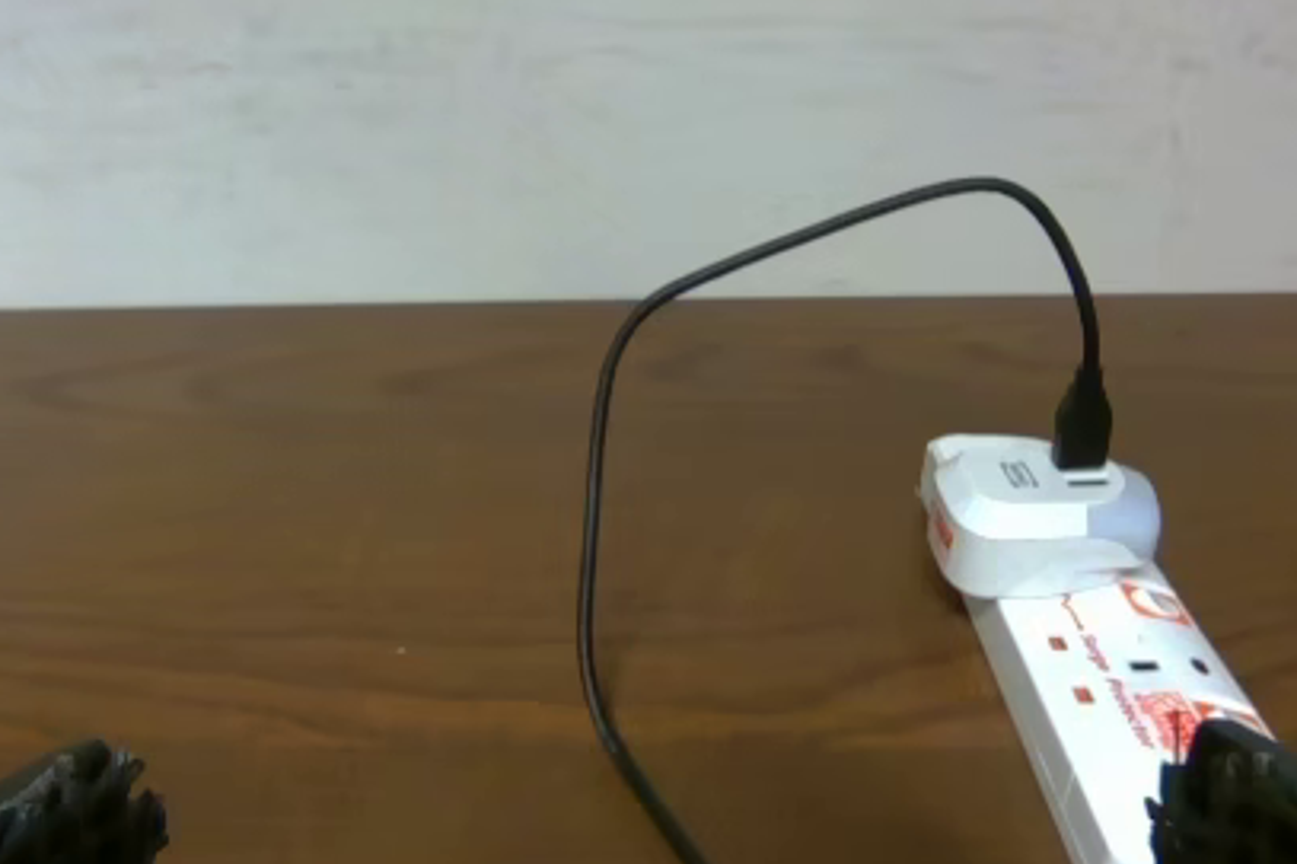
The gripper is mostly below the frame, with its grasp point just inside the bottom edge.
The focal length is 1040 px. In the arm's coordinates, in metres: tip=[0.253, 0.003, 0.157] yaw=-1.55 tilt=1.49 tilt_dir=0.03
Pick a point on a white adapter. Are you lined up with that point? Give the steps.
White adapter: at (1040, 534)
Spot straight below the gripper: below the image
Error right in the image ~ 0.122 m
Error up in the image ~ 0.210 m
Image right, in the arm's axes = (cos(yaw), sin(yaw)) = (cos(-1.55), sin(-1.55)) = (0.021, -1.000)
Image up, in the arm's axes = (-sin(yaw), cos(yaw)) = (1.000, 0.021)
Move = error right * image right + error up * image up = 0.122 * (0.021, -1.000) + 0.210 * (1.000, 0.021) = (0.213, -0.118) m
Goal = tip + move = (0.253, 0.003) + (0.213, -0.118) = (0.466, -0.115) m
Length of the move = sqrt(0.213**2 + (-0.118)**2) = 0.244 m
Lined up (within 0.02 m)? 0.244 >= 0.02, so no
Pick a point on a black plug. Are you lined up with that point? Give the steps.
Black plug: at (1081, 425)
Spot straight below the gripper: below the image
Error right in the image ~ 0.141 m
Error up in the image ~ 0.235 m
Image right, in the arm's axes = (cos(yaw), sin(yaw)) = (cos(-1.55), sin(-1.55)) = (0.021, -1.000)
Image up, in the arm's axes = (-sin(yaw), cos(yaw)) = (1.000, 0.021)
Move = error right * image right + error up * image up = 0.141 * (0.021, -1.000) + 0.235 * (1.000, 0.021) = (0.238, -0.136) m
Goal = tip + move = (0.253, 0.003) + (0.238, -0.136) = (0.491, -0.133) m
Length of the move = sqrt(0.238**2 + (-0.136)**2) = 0.274 m
Lined up (within 0.02 m)? 0.274 >= 0.02, so no
